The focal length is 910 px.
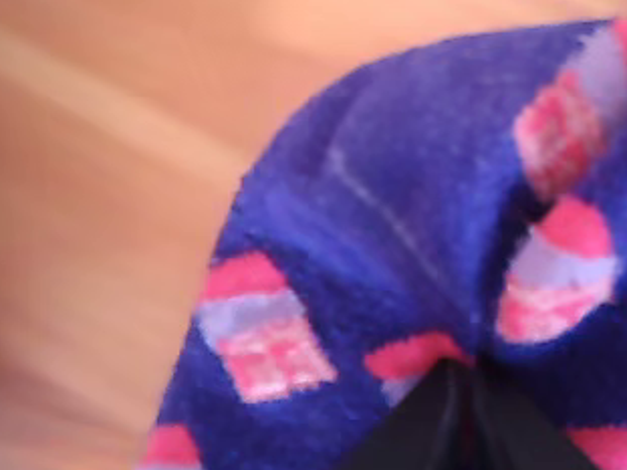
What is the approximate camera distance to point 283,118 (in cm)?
14.2

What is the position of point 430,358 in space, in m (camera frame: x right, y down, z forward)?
(0.016, 0.017, 0.122)

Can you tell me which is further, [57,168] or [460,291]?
[57,168]

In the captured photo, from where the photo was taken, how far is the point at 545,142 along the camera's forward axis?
0.369 feet

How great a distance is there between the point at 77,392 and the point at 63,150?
1.50 inches

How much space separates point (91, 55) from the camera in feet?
0.50

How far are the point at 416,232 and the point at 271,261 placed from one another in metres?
0.02

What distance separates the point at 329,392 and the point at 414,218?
0.091 ft

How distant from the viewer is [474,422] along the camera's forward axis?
0.374 ft

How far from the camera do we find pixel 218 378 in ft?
0.44

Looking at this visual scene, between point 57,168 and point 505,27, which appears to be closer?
point 505,27

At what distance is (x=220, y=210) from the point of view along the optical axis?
0.14 m

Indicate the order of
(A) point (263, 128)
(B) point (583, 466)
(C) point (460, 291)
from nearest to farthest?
(B) point (583, 466) → (C) point (460, 291) → (A) point (263, 128)

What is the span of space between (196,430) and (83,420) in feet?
0.08

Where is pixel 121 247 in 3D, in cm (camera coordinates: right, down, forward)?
(-3.0, 0.2, 15.0)

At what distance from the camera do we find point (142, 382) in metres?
0.15

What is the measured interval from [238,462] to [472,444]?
3.6 cm

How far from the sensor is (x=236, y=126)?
0.14 metres

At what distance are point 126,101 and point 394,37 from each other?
1.75 inches

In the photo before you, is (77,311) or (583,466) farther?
(77,311)

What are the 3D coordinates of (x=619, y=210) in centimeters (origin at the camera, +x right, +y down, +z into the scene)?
(3.7, -0.3, 10.6)

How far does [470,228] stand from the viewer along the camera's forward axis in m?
0.12

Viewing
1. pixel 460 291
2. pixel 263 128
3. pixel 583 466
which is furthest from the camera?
pixel 263 128
